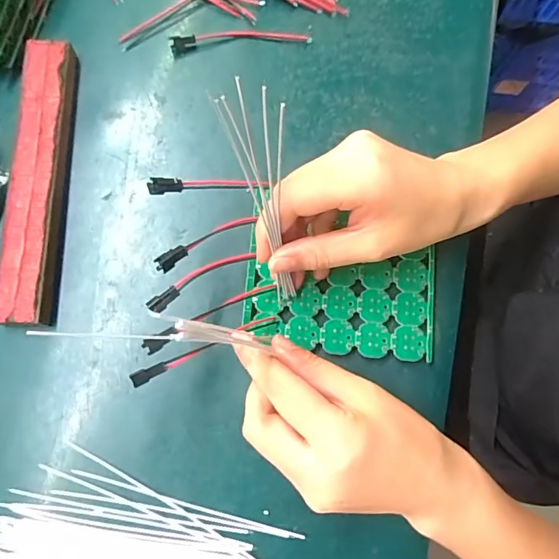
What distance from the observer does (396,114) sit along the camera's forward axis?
34.4 centimetres

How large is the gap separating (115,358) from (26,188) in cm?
12.4

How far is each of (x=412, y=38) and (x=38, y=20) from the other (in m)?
0.276

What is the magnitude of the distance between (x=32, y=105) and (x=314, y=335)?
9.49 inches

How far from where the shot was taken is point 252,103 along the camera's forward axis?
34.5 cm

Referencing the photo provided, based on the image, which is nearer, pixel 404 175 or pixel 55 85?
pixel 404 175

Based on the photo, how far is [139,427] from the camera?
0.285m

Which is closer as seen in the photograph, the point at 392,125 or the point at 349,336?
the point at 349,336

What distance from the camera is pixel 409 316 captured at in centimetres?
30.0

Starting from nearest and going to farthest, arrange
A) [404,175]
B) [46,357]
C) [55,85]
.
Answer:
[404,175] < [46,357] < [55,85]

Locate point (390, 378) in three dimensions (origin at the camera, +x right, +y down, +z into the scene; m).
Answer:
(0.071, 0.063, 0.297)

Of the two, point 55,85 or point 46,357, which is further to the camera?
point 55,85

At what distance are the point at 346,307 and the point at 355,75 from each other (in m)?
0.174

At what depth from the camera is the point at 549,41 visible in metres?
0.924

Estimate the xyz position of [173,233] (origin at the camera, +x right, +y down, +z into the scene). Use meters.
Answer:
(-0.071, -0.031, 0.318)

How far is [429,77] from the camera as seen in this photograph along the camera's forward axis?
35.0 centimetres

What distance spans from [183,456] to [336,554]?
10.9 cm

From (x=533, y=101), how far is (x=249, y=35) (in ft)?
3.149

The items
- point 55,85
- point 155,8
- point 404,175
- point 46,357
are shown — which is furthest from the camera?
point 155,8

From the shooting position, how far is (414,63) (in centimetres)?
35.4

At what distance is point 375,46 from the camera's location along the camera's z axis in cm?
35.7

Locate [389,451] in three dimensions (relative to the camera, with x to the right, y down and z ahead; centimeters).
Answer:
(5.2, 8.2, 22.2)

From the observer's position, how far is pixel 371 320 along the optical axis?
0.300 metres
